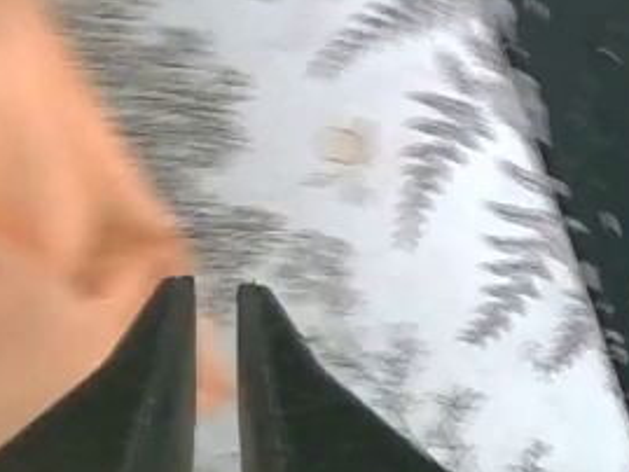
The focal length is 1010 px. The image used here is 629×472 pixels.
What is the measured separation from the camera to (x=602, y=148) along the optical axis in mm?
222

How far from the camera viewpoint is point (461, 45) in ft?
0.69

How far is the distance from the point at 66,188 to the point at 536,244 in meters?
0.10

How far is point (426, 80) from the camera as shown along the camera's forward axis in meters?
0.21

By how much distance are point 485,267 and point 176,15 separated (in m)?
0.09

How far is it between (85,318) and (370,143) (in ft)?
0.24

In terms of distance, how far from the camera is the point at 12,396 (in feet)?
0.71

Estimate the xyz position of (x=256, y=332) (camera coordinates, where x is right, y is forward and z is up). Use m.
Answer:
(-0.007, 0.120, -0.011)

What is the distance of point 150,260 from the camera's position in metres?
0.22

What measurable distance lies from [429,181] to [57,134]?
8.0 centimetres

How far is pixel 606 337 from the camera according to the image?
239 millimetres

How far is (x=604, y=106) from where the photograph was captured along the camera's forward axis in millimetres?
219

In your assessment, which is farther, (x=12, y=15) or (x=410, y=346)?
(x=410, y=346)

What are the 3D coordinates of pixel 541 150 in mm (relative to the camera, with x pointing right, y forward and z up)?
(48, 221, 19)

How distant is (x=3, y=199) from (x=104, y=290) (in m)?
0.03

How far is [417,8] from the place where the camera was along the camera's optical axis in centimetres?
20.8

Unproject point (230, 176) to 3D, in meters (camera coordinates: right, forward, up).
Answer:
(-0.019, 0.216, 0.013)

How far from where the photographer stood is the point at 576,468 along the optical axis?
0.25 m

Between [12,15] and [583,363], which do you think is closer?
[12,15]
